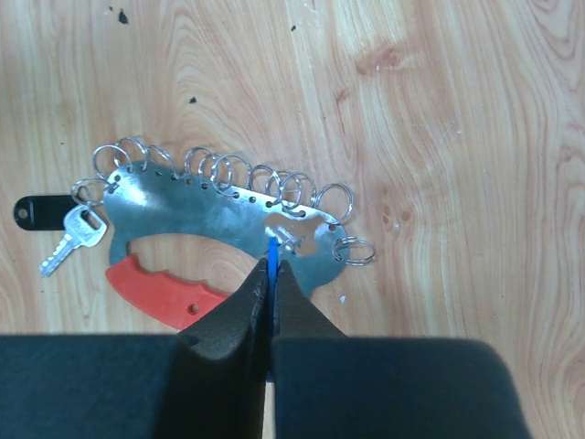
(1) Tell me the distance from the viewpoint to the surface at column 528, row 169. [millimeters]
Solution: 215 millimeters
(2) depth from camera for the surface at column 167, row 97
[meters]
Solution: 0.241 meters
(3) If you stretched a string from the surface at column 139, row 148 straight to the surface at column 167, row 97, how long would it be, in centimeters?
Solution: 3.6 centimeters
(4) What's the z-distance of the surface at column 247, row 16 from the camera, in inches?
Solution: 9.4 inches
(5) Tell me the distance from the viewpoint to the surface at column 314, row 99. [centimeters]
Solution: 23.1 centimeters
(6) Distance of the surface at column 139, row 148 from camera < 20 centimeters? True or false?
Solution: False
